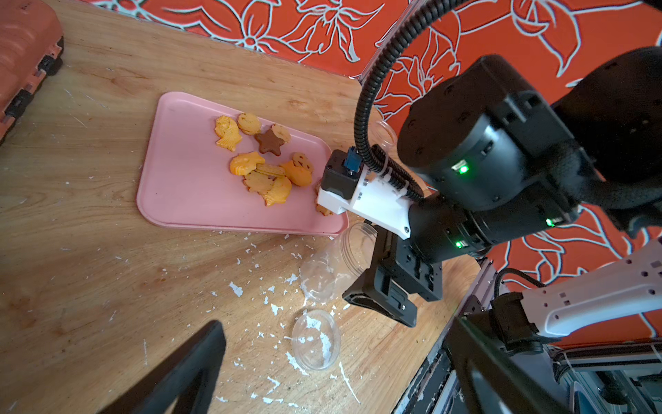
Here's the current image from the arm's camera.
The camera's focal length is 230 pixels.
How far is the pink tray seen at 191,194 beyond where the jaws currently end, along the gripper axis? Roughly 217 mm
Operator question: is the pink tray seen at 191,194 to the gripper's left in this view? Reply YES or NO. YES
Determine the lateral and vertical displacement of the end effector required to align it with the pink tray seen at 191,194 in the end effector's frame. Left by 191 mm, down by 45 mm
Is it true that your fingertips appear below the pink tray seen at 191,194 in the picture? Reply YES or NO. YES
